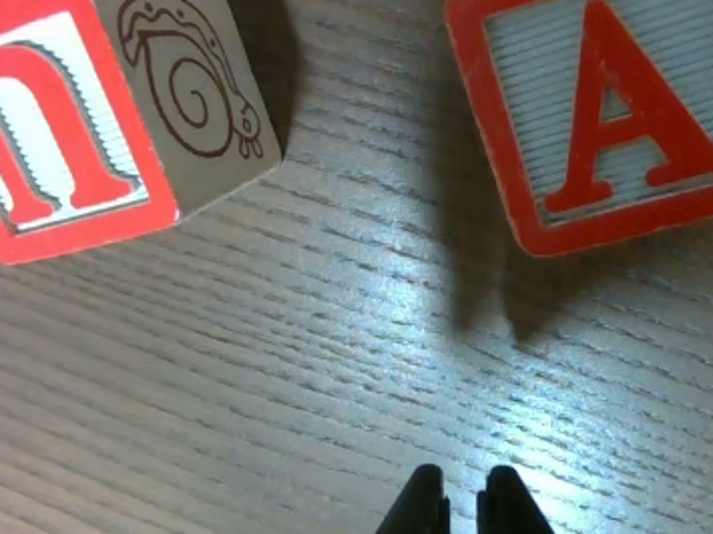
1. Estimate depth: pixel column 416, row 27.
Around 9.5 cm.
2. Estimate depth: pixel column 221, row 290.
Around 12.4 cm.
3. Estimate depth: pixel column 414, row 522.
Around 7.6 cm.
